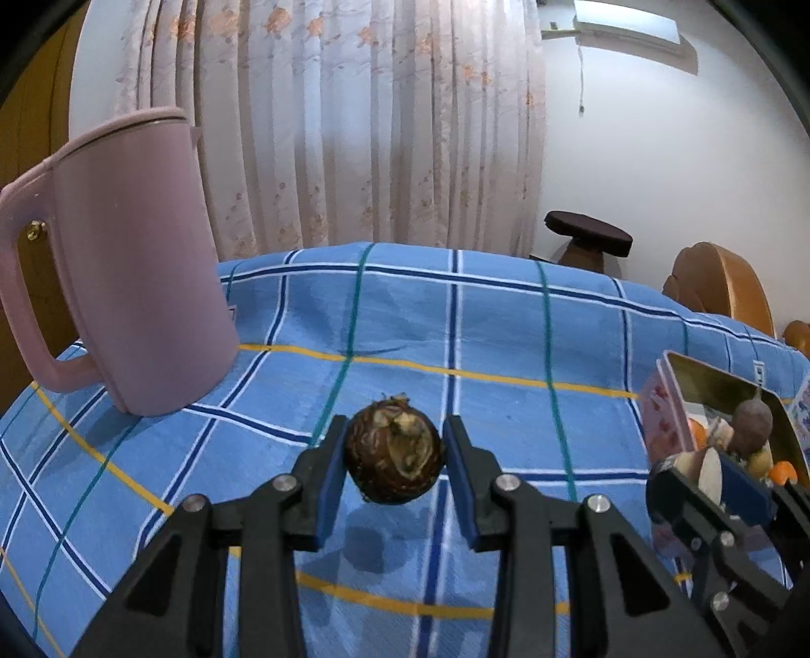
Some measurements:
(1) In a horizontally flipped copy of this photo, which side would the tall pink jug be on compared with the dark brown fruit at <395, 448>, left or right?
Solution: right
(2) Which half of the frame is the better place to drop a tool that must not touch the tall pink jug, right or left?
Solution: right
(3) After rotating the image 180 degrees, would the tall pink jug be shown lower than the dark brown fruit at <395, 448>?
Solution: yes
